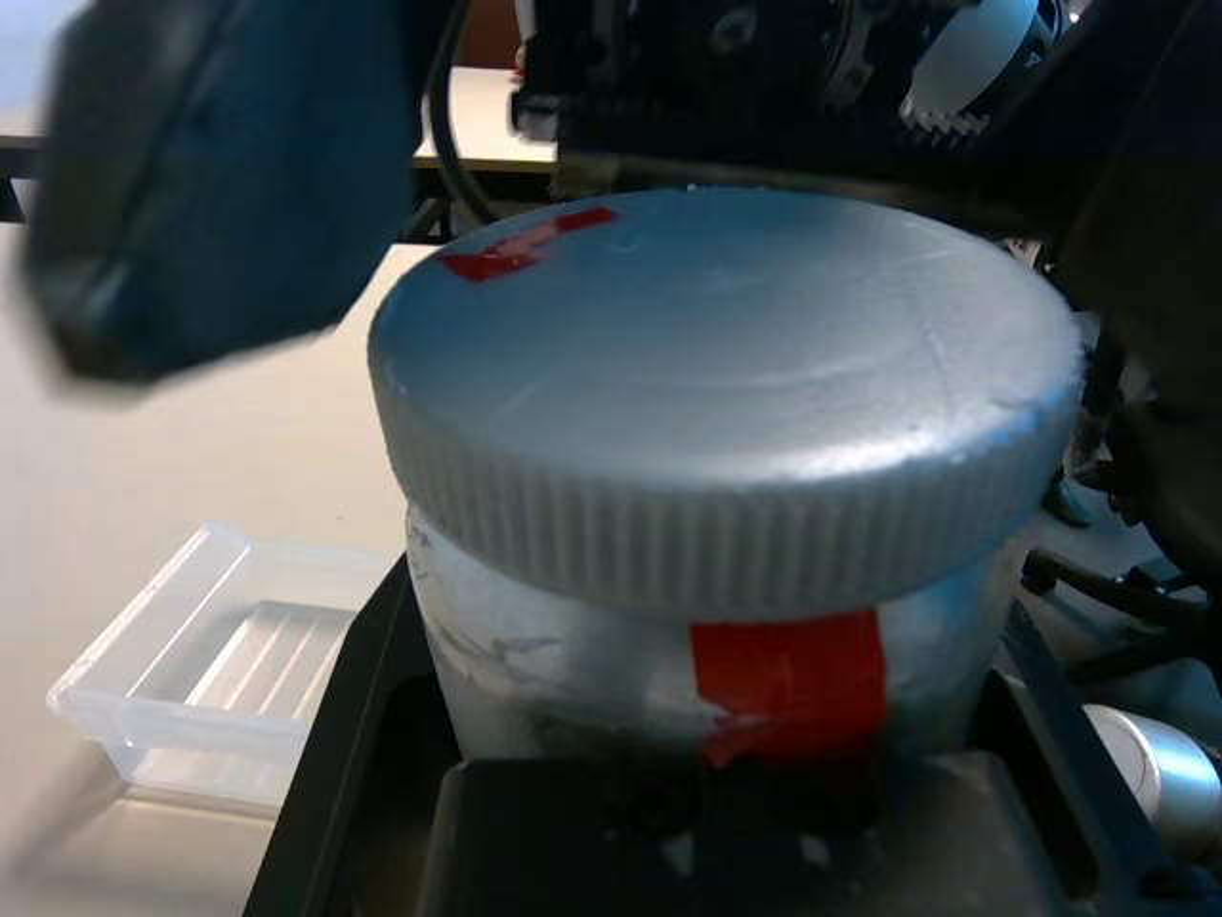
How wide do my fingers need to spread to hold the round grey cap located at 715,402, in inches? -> That'd be about 2.2 in.
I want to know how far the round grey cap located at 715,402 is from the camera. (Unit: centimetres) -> Roughly 5.8 cm.
